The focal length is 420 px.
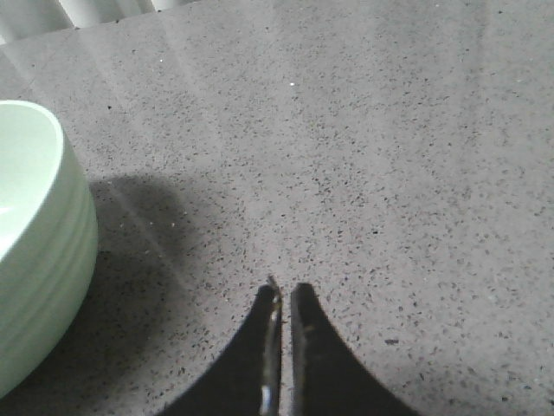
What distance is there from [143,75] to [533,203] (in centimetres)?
38.9

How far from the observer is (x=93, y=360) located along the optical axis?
0.23m

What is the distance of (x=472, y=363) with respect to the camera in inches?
7.30

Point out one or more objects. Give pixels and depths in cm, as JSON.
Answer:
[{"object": "green bowl", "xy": [39, 252], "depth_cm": 17.6}]

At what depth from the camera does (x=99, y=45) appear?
1.805 feet

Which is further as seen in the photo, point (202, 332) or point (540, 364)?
point (202, 332)

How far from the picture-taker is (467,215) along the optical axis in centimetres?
23.8

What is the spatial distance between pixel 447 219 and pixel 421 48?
190 mm

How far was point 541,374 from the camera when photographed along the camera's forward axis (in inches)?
6.93

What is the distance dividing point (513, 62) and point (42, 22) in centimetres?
63.9

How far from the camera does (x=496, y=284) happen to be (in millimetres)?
207

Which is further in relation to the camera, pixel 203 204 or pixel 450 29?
pixel 450 29

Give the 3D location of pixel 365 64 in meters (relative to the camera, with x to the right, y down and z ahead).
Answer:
(0.074, -0.116, 0.369)

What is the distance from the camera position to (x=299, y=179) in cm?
29.1

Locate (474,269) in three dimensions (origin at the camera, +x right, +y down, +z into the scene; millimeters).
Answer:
(98, 36, 215)

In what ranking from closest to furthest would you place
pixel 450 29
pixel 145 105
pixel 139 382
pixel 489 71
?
pixel 139 382
pixel 489 71
pixel 450 29
pixel 145 105

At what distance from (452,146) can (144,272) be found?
0.698ft

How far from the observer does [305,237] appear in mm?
255
